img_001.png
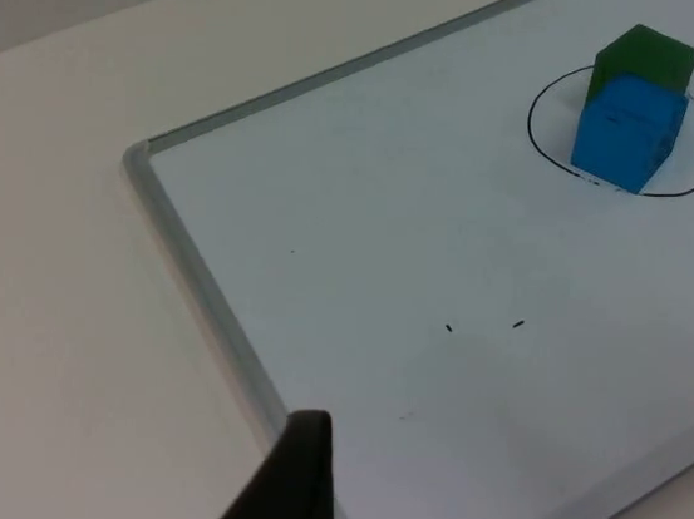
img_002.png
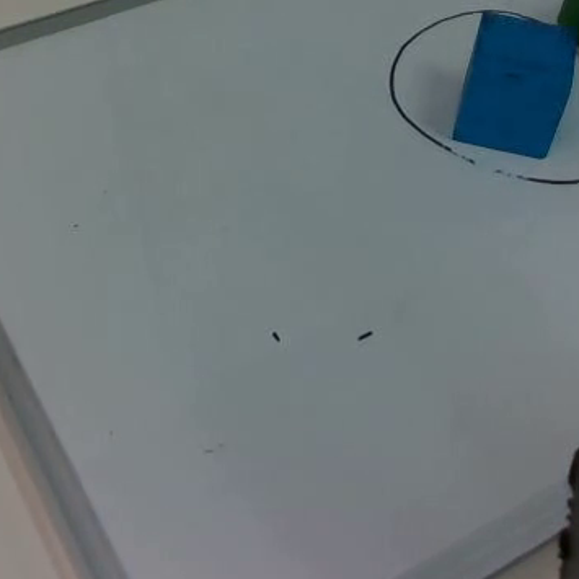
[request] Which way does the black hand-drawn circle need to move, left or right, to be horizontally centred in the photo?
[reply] left
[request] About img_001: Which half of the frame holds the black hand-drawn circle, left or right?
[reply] right
